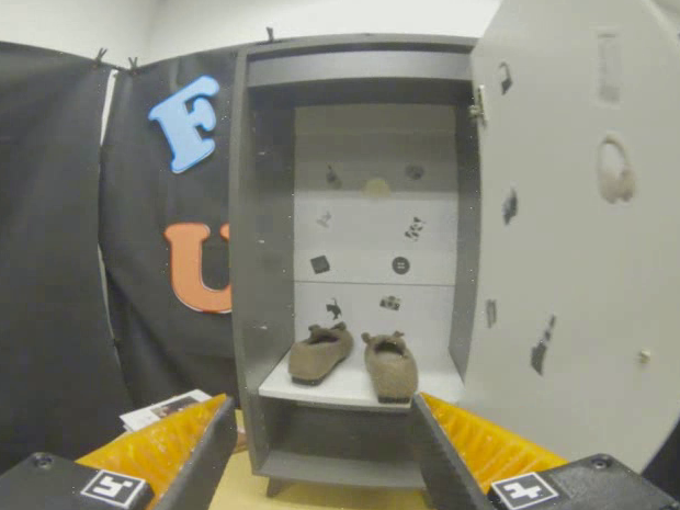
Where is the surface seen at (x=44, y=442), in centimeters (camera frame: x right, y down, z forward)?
(-99.8, 72.0, 73.4)

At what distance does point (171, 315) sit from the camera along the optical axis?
102.7cm

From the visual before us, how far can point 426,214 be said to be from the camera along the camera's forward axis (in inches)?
29.41

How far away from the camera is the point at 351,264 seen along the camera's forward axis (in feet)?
2.52

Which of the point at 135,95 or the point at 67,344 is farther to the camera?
the point at 135,95

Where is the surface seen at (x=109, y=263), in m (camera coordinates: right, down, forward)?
(-0.785, 0.025, 1.048)

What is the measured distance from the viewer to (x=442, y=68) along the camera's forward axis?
46.5 centimetres

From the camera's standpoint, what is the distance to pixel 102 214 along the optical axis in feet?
3.43

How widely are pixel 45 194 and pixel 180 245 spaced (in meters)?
0.52

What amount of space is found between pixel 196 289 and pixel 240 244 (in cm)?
59.8

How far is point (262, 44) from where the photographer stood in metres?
1.04

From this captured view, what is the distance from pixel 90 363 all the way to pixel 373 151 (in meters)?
1.17

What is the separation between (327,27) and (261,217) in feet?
3.20

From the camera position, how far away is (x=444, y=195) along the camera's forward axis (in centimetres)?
74.1

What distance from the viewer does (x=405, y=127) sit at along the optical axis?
2.448 feet

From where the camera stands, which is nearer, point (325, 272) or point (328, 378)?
point (328, 378)

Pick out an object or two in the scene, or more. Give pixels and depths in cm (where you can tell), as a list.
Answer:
- white door (593, 226)
- brown felt slippers (392, 372): 50.5 cm
- grey cabinet (264, 248): 60.6 cm
